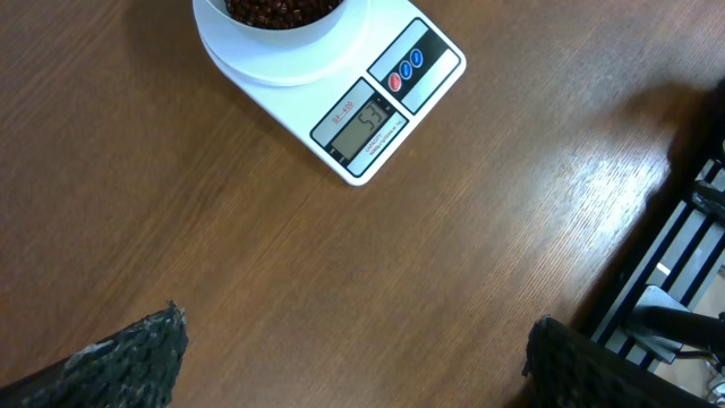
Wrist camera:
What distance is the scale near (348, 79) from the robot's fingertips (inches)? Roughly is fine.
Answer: 10 in
